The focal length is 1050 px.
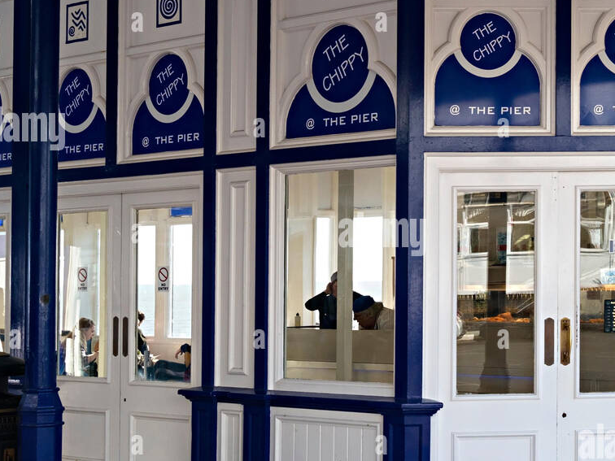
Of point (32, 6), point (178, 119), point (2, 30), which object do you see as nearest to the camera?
point (32, 6)

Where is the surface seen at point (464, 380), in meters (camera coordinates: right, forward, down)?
(1.01, 6.68, 0.97)

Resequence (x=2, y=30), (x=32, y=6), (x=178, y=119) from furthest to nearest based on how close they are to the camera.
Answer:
1. (x=2, y=30)
2. (x=178, y=119)
3. (x=32, y=6)

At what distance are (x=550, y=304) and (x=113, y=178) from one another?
12.0 ft

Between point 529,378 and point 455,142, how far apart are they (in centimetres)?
159

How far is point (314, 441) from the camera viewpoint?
7.02 metres

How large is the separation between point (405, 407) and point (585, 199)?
1.78 m

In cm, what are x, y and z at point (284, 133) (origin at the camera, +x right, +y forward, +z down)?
(-16, 734, -67)

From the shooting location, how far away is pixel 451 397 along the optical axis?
6629 mm

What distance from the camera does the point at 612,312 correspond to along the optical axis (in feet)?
21.9

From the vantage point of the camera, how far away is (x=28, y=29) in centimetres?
909

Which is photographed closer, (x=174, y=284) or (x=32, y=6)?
(x=32, y=6)

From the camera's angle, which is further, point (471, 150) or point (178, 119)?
point (178, 119)

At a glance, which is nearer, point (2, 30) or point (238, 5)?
point (238, 5)

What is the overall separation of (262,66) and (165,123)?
1.04 m

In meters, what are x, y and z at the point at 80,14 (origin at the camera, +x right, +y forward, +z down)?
(-1.82, 8.70, -1.75)

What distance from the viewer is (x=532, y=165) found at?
667 cm

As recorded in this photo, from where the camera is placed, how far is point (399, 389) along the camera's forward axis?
661 cm

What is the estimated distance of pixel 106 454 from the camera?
8.33 metres

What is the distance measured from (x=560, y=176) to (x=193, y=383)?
3105 millimetres

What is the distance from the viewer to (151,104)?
26.8ft

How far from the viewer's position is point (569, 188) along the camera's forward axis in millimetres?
6686

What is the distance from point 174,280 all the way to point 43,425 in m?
1.97
